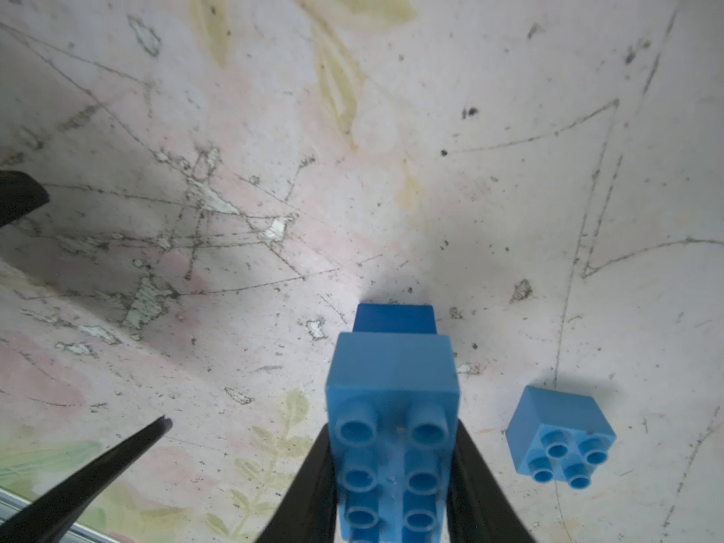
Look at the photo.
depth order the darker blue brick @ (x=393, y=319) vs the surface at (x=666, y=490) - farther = The surface at (x=666, y=490).
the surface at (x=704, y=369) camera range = 11.9 cm.
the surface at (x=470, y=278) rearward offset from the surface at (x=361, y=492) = 3.7 cm.
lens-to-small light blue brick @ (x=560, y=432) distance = 12.2 cm.
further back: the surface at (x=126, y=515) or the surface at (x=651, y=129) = The surface at (x=126, y=515).
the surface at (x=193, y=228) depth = 12.7 cm.
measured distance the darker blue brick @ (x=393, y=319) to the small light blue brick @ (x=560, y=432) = 8.4 cm.
